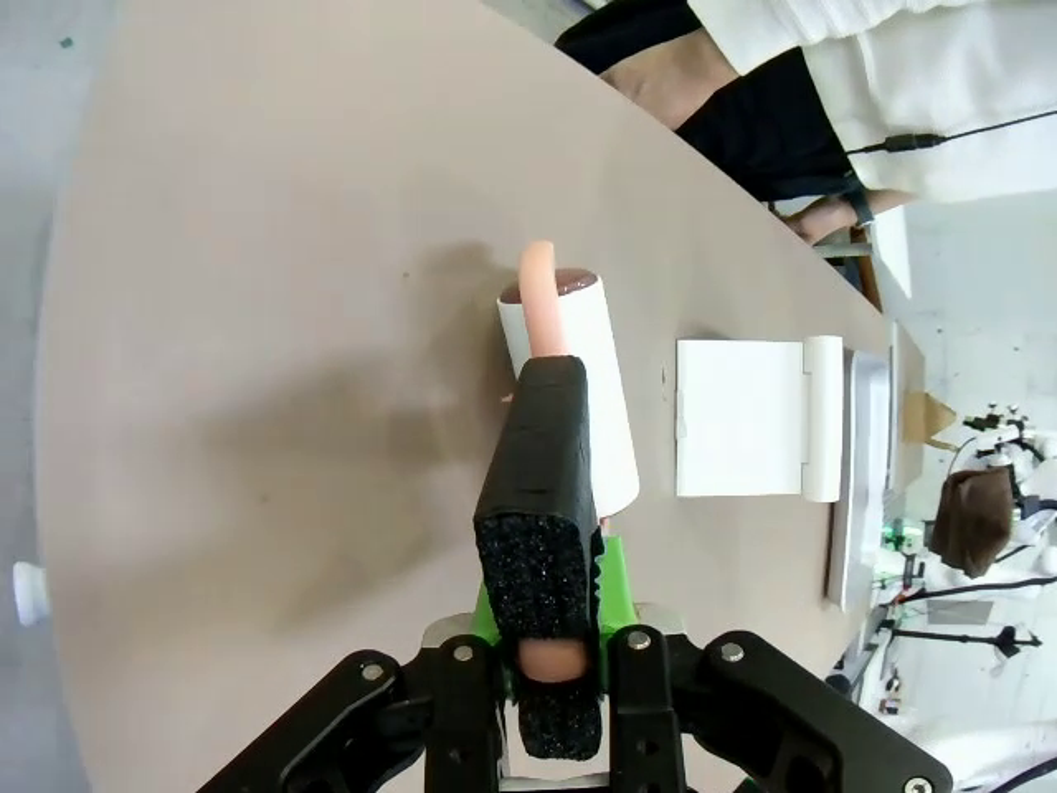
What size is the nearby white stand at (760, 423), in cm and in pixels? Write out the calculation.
True size ≈ 10.1 cm
Edges: (760, 341), (760, 494)
Size in pixels = 494 - 341 = 153 px
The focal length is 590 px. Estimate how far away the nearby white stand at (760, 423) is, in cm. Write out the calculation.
Distance = focal length * true size / size in pixels = 590 * 10.1 / 153 = 38.9 cm
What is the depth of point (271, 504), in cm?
18.2
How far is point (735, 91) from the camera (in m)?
0.513
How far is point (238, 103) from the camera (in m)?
0.161
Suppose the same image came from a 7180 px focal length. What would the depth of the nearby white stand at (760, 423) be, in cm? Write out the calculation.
Distance = focal length * true size / size in pixels = 7180 * 10.1 / 153 = 474.0 cm
